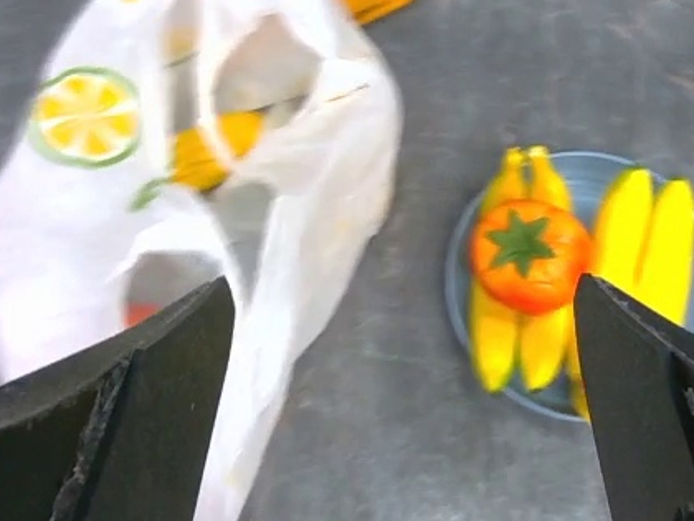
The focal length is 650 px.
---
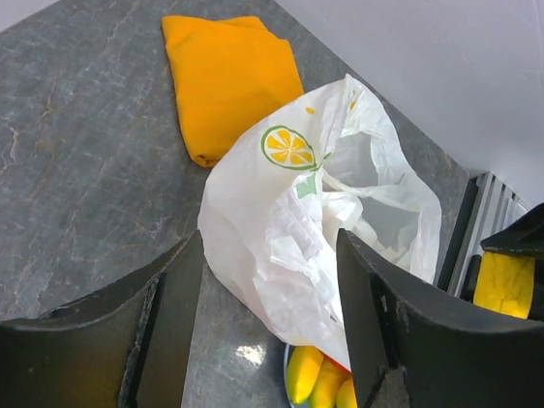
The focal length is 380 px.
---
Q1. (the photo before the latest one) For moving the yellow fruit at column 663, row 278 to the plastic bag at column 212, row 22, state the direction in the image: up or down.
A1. up

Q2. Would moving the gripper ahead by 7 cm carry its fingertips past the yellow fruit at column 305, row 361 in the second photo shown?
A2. yes

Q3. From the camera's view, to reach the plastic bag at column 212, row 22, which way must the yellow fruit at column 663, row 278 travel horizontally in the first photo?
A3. left

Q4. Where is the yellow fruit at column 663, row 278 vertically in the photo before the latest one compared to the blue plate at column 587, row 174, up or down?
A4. down

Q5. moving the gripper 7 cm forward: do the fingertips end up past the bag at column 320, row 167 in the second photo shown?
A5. no

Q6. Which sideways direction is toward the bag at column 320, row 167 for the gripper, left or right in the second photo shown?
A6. right

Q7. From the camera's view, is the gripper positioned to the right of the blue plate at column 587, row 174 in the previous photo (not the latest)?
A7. no

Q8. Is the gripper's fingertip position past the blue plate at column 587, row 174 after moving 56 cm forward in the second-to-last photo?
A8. yes

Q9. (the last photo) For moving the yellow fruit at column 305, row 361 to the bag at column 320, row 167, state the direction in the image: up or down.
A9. up

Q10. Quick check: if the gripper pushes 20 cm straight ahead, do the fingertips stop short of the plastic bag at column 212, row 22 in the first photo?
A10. yes

